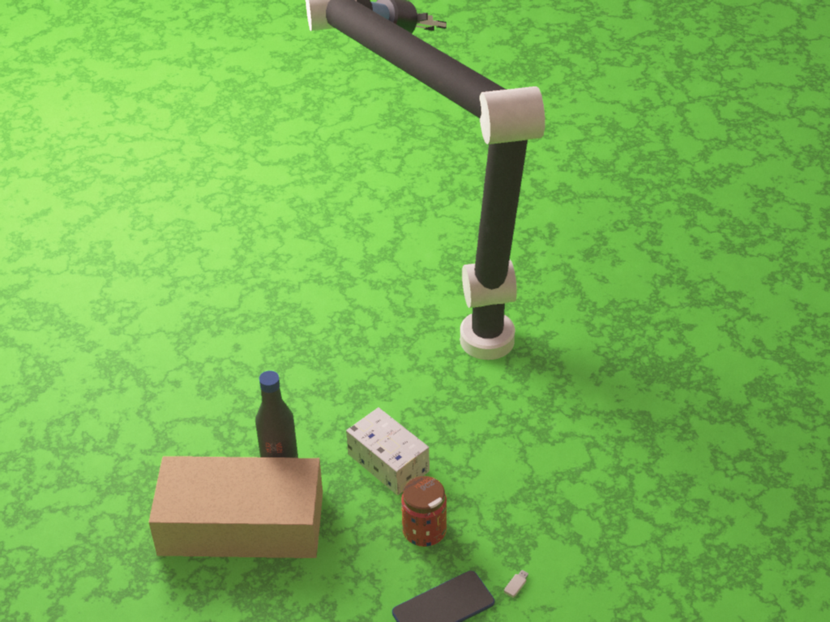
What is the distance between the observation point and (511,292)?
2.236m

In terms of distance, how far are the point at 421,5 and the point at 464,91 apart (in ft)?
4.275

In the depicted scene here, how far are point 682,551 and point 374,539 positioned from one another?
472mm

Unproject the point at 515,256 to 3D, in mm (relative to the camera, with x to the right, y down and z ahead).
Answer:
(192, -104, 2523)

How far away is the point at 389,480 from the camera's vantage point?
2.110 metres

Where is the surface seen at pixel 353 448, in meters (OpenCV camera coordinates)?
(-0.099, 0.222, 2.149)

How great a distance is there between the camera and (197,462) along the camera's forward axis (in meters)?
2.060

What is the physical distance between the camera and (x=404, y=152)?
2759 mm

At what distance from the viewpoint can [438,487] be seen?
200.3cm

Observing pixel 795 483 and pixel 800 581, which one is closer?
pixel 800 581

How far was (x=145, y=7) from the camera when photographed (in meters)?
3.180

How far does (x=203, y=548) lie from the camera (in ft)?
6.634

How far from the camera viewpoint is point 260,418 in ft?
6.661

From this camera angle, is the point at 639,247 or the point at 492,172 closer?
the point at 492,172

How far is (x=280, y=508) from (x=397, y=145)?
1.025 metres

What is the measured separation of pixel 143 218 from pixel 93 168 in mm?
204

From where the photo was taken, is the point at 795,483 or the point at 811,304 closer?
the point at 795,483
